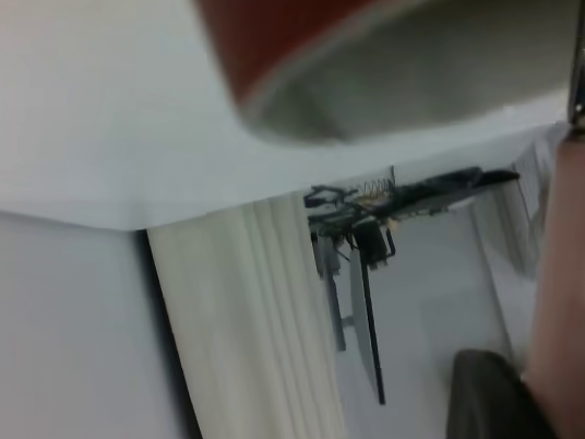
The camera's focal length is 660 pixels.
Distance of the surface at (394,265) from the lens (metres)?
2.66 metres
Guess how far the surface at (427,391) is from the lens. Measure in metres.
2.66 metres
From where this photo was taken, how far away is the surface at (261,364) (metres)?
0.72 metres
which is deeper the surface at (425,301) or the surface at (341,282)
The surface at (425,301)
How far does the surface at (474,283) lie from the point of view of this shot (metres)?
2.65 metres
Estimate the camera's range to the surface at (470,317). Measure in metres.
2.64 metres
